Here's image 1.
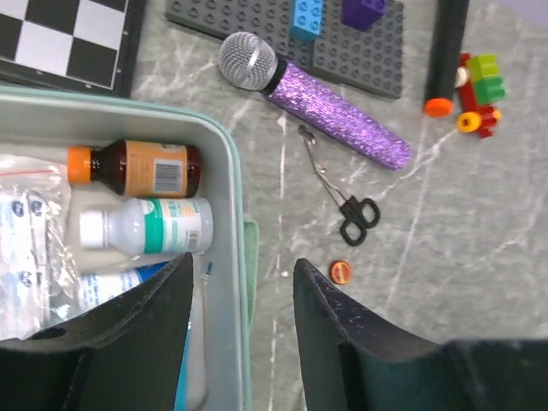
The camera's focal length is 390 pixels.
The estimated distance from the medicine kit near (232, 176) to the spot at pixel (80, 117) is 11.4 cm.
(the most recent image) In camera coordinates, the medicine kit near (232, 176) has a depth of 29.6 cm.
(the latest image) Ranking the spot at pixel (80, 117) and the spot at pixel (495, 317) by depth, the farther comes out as the spot at pixel (495, 317).
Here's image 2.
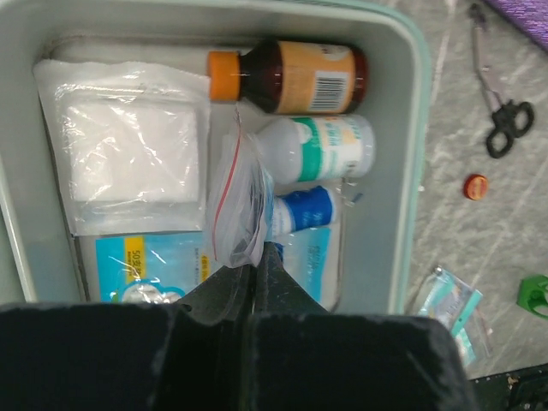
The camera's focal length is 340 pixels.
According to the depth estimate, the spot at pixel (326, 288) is 30.5 cm from the camera.
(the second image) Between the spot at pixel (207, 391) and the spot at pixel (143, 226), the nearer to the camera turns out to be the spot at pixel (207, 391).
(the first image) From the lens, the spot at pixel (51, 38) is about 30.5 cm away.
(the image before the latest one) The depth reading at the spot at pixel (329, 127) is 42.0 cm.
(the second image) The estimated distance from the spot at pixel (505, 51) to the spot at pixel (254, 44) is 24.8 cm.
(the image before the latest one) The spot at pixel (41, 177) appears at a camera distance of 27.3 cm.
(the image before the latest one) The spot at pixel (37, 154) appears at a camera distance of 29.3 cm.
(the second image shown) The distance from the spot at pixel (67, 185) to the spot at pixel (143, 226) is 5.2 cm.
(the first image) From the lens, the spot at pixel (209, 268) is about 32.6 cm away.
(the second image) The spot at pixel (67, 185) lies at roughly 20.3 cm from the camera.
